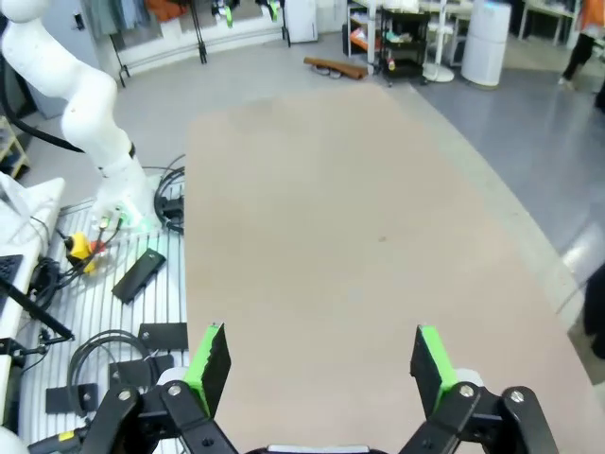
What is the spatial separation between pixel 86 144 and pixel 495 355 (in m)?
0.85

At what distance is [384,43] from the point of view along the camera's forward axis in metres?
2.61

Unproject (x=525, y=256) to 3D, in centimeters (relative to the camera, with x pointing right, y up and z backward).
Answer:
(120.9, -11.2, -159.7)

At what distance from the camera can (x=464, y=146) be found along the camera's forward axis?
2.22 metres

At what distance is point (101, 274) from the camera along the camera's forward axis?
2.526ft

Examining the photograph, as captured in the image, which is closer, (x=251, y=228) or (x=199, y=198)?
(x=251, y=228)

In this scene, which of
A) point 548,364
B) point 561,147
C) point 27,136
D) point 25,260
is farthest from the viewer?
point 27,136

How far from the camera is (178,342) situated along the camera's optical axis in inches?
25.06

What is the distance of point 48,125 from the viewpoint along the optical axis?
3135 mm

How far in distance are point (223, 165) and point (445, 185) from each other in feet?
1.63

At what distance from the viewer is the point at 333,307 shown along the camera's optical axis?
521 millimetres

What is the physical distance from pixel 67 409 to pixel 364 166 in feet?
2.75

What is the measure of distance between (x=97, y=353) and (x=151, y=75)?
3811 mm

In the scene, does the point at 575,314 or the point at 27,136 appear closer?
the point at 575,314

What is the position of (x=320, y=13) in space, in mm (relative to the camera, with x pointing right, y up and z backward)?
(211, 2773, -3632)

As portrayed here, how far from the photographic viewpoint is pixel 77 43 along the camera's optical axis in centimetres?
262.6

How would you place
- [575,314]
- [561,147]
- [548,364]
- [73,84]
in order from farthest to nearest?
[561,147], [575,314], [73,84], [548,364]

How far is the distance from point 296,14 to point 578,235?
139.46 inches

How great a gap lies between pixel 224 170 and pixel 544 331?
72.1 centimetres

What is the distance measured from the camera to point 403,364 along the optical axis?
17.79 inches

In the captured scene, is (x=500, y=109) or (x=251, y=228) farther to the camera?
(x=500, y=109)

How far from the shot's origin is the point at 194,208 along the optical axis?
26.94 inches

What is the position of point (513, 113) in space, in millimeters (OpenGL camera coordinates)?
(1897, 1106, -2546)
